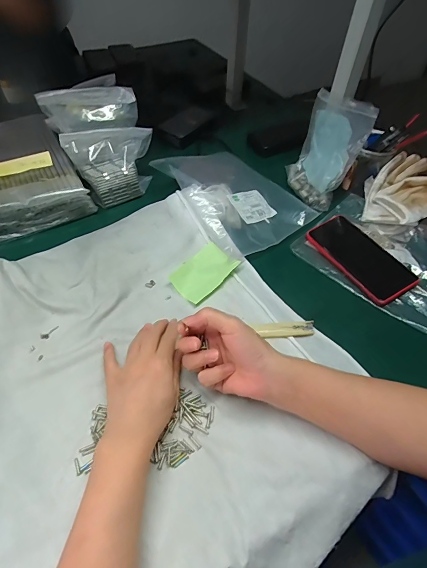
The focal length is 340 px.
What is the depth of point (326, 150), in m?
0.582
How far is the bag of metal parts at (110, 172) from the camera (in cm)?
58.2
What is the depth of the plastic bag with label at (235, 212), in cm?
58.0
